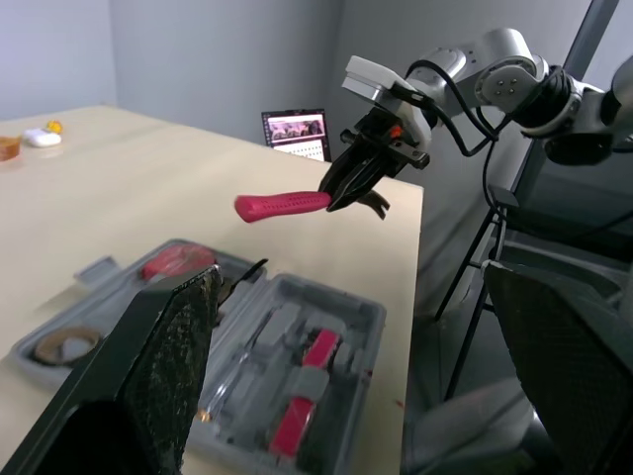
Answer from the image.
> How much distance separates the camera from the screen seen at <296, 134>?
around 1155mm
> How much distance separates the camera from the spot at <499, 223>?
around 1134mm
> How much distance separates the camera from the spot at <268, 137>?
around 1082mm
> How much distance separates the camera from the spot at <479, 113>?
around 402mm
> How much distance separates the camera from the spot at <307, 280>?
around 391mm
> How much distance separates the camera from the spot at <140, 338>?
around 63mm
